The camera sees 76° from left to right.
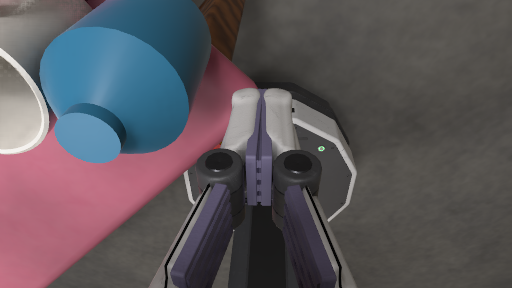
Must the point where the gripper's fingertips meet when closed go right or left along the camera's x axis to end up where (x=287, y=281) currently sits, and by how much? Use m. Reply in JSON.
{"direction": "right", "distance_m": 0.083}

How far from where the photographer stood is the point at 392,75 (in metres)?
1.09

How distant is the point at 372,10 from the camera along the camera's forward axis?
3.160 feet

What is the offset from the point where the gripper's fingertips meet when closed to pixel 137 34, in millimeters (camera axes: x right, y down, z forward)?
(-60, -48, 26)

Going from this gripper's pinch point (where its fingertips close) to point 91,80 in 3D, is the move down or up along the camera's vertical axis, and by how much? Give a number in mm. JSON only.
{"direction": "up", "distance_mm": 24}

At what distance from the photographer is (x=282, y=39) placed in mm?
1029

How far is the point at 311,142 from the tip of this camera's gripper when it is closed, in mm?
837

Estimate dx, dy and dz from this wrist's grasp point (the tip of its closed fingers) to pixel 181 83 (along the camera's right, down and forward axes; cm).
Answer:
(-4.1, -2.6, 3.8)

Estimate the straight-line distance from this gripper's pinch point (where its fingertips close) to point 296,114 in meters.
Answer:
0.80

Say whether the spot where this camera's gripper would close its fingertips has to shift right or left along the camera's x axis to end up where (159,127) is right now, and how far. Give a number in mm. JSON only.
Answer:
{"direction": "left", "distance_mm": 54}

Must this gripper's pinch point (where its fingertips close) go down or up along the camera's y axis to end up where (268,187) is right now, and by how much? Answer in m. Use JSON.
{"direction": "down", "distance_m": 0.021}

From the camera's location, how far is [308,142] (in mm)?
959

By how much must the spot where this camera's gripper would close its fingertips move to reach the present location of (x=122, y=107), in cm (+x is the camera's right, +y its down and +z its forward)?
(-6.5, -1.2, 2.0)

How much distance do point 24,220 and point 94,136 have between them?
13.68 inches

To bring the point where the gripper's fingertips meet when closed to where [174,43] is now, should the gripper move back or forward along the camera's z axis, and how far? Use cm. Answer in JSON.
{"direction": "forward", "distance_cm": 4.5}

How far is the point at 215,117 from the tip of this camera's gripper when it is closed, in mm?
169

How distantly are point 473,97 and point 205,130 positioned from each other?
1.15 metres

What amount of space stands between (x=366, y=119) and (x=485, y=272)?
1.30m

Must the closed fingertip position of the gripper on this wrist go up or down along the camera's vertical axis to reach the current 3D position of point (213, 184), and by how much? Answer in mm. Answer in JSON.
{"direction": "down", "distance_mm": 18}

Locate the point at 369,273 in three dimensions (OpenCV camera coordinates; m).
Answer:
(0.636, 0.726, 1.855)
